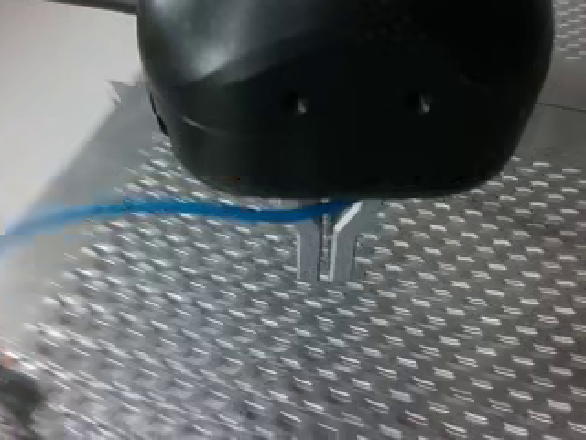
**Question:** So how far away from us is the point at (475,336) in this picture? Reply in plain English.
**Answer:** Along the camera's viewing axis, the point at (475,336) is 12.3 inches out.

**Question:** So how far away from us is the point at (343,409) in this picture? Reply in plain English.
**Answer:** Along the camera's viewing axis, the point at (343,409) is 11.4 inches out.

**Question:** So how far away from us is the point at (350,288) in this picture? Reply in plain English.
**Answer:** Along the camera's viewing axis, the point at (350,288) is 13.4 inches out.

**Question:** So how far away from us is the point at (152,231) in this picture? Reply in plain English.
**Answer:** Along the camera's viewing axis, the point at (152,231) is 14.0 inches out.

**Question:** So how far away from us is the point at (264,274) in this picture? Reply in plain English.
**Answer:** Along the camera's viewing axis, the point at (264,274) is 13.7 inches out.

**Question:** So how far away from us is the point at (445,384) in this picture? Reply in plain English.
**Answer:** Along the camera's viewing axis, the point at (445,384) is 11.7 inches out.

